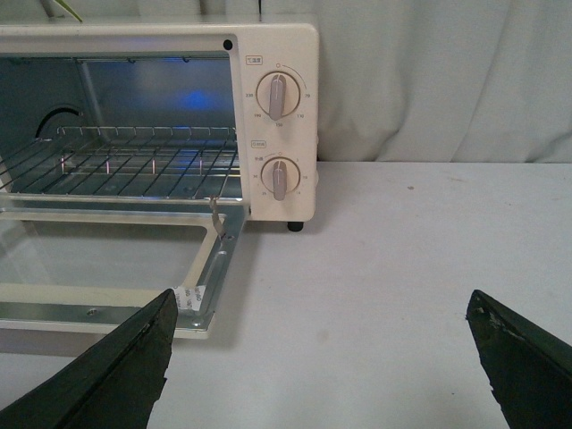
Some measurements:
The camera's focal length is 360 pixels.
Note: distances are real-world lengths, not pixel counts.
The direct distance between the point at (245, 164) and the point at (367, 247) works out to 15 centimeters.
Comparing how far the point at (356, 332) and the point at (293, 394) are from the camera, the nearer is the point at (293, 394).
Seen from the camera, the point at (142, 371) lies at a depth of 8 centimeters.
Seen from the camera, of the point at (255, 323) and the point at (245, 164) the further one is the point at (245, 164).
Checking the point at (130, 44) against the point at (367, 247), the one with less depth is the point at (130, 44).
As the crow flies, the point at (255, 323) to the point at (356, 332) is 8 centimeters.
